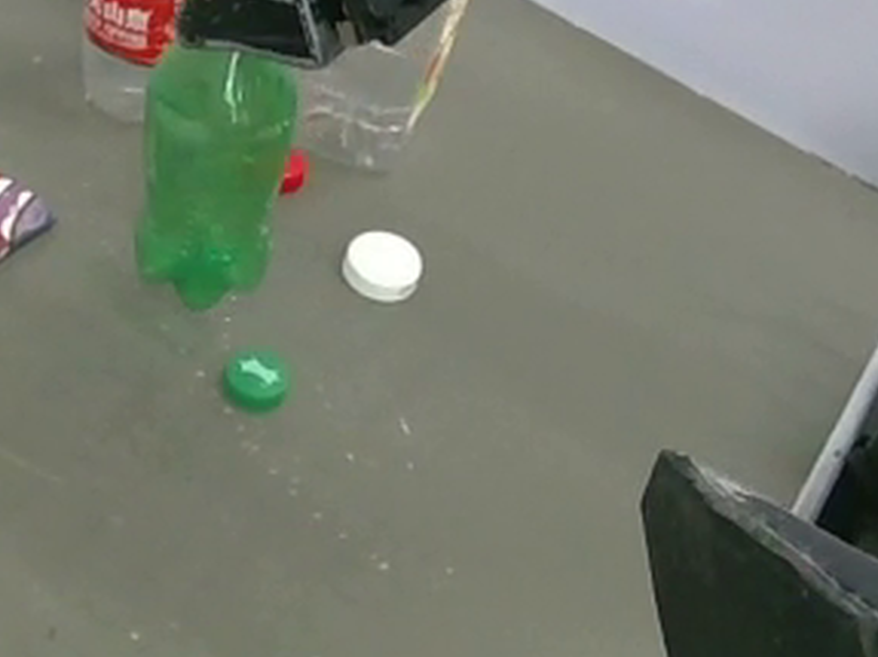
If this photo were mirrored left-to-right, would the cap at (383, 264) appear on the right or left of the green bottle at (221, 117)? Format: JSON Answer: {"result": "left"}
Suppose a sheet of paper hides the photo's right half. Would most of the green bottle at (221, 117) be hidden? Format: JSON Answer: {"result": "no"}
